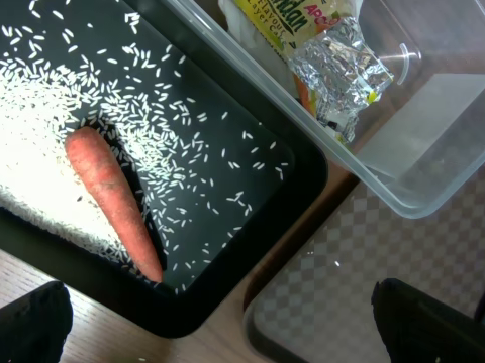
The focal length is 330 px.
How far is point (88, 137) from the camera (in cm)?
21.9
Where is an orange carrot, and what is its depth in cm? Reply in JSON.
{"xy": [90, 155], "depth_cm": 21.8}
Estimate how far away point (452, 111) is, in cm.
21.7
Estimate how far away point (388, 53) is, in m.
0.255
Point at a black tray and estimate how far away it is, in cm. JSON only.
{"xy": [171, 314], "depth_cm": 28.3}
